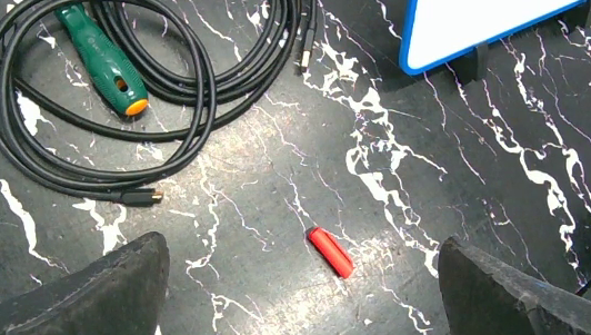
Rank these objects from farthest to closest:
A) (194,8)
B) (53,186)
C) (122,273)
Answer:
(194,8)
(53,186)
(122,273)

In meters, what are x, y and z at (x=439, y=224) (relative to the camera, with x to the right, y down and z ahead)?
(0.119, 0.047, 0.391)

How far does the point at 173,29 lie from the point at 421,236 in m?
0.248

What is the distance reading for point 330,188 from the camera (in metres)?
0.370

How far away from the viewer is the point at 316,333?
0.345 metres

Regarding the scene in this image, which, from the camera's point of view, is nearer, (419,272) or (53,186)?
(53,186)

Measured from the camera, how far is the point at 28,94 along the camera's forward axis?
0.318 meters

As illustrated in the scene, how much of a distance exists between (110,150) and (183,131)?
0.050 metres

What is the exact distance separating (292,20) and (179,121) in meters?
0.119

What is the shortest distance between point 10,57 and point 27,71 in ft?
0.072

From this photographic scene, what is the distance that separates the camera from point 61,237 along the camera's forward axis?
0.311m

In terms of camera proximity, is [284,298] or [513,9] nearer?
[284,298]

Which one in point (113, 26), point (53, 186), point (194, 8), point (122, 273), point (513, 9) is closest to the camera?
point (122, 273)

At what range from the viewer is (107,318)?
0.342 feet

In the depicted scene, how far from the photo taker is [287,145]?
14.41 inches

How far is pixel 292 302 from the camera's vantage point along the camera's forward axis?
34.5 cm

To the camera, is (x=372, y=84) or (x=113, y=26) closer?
(x=113, y=26)

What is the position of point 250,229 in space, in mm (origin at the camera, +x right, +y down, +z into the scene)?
(-32, 45, 346)

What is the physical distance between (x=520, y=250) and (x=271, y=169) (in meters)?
0.230

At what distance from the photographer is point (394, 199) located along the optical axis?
383 millimetres

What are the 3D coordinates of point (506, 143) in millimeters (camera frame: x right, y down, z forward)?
(189, -22, 425)

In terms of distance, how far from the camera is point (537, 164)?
16.97 inches

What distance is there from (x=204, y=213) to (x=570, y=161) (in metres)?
0.340
